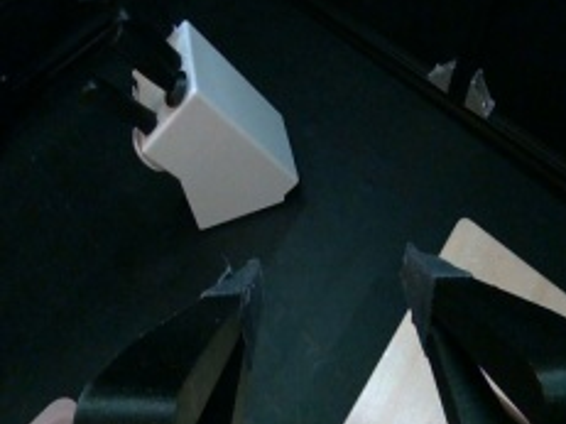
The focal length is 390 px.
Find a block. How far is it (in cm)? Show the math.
Position in the image: (226, 131)
Opposite edges: (170, 172), (253, 89)
Apparent span = √((253 - 170)² + (172 - 89)²) = 117 px
Actual span ≈ 9.4 cm
Distance = focal length × actual span / apparent span = 390 × 9.4 / 117 = 31.3 cm
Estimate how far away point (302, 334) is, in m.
0.311
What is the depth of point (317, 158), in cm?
38.7
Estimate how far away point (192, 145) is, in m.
0.285
